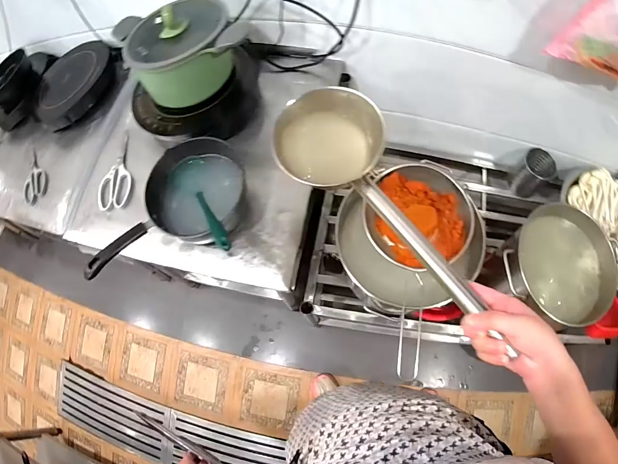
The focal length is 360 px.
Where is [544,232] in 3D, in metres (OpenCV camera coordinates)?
(0.576, -0.001, 0.756)

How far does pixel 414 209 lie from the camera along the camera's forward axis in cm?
83.0

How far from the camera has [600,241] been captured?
2.342ft

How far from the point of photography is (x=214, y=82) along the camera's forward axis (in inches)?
28.53

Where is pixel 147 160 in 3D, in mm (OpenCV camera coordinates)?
(-393, -167, 795)

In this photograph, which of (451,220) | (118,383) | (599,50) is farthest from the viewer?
(118,383)

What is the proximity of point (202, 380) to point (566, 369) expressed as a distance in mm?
1372

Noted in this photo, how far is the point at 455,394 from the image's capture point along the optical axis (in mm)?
1266

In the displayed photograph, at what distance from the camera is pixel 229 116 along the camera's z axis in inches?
30.76

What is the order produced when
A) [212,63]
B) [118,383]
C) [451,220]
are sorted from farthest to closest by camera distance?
[118,383], [451,220], [212,63]

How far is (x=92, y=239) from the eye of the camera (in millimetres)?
708

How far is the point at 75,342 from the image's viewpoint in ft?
4.648

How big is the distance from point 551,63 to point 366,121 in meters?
0.538

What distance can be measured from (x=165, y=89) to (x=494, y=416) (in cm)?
161.7

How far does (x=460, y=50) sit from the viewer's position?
0.746m

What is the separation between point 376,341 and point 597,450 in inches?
45.26

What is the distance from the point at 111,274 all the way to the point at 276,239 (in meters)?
1.205

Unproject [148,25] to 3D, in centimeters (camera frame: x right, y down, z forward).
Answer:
(-36.8, -43.3, 63.1)

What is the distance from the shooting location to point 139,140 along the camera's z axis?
2.687 feet

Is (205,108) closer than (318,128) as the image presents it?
No

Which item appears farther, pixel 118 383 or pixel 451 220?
pixel 118 383

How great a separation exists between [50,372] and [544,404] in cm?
196.1
